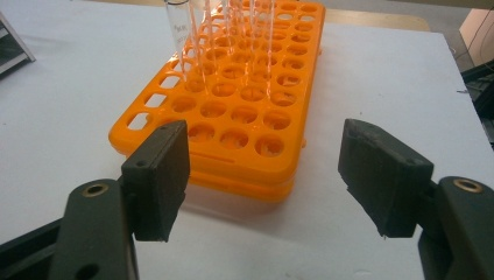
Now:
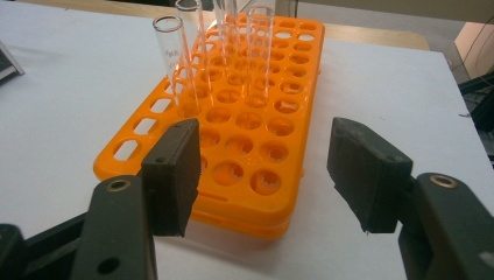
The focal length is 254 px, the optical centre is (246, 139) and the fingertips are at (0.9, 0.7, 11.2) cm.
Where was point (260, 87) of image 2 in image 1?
[263, 64]
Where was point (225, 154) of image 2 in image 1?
[231, 123]
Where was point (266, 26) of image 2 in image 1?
[268, 9]
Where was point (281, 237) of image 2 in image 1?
[284, 201]
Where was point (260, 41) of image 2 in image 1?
[262, 23]
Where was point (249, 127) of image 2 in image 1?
[253, 99]
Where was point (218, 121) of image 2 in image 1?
[223, 95]
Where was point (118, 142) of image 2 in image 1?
[131, 115]
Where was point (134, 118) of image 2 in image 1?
[145, 93]
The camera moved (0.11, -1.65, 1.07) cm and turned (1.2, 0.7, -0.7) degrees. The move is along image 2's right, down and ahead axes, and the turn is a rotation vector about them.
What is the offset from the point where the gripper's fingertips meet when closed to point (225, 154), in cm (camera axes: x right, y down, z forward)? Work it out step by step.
Same point in image 1: (231, 123)
Lens distortion: small
With the camera's turn undone = (231, 123) rotated by (-1.2, -0.7, 0.7) degrees = (228, 128)
Disparity in y = 128 − 154 = -26 px
Pixels from centre = 128 − 139 = -11 px
Depth = (focal length × move down − pixels from centre × move ahead) / disparity = (254 × (-1.65) − (-11) × 1.07) / (-26) = (-419.1 − (-11.77)) / (-26) = -407.33 / (-26) = 15.7 cm
Right of the camera = (x − centre x) × depth / focal length = (225 − 246) × 15.7 / 254 = -1.3 cm
Down from the camera = (y − centre y) × depth / focal length = (154 − 139) × 15.7 / 254 = 0.9 cm
Offset = (right, down, depth) − fingertips = (-1.3, 0.9, 15.7) − (0.9, 0.7, 11.2) = (-2.2, 0.2, 4.5) cm
Between the fingers? no
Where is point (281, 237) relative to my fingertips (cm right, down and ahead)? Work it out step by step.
Same point in image 1: (284, 201)
Lens distortion: small
With the camera's turn undone = (284, 201) rotated by (-1.2, -0.7, 0.7) degrees = (280, 207)
Disparity in y = 207 − 237 = -30 px
Pixels from centre = 207 − 139 = 68 px
Depth = (focal length × move down − pixels from centre × move ahead) / disparity = (254 × (-1.65) − 68 × 1.07) / (-30) = (-419.1 − 72.76) / (-30) = -491.86 / (-30) = 16.4 cm
Right of the camera = (x − centre x) × depth / focal length = (281 − 246) × 16.4 / 254 = 2.3 cm
Down from the camera = (y − centre y) × depth / focal length = (237 − 139) × 16.4 / 254 = 6.3 cm
Offset = (right, down, depth) − fingertips = (2.3, 6.3, 16.4) − (0.9, 0.7, 11.2) = (1.4, 5.6, 5.2) cm
Between the fingers? no
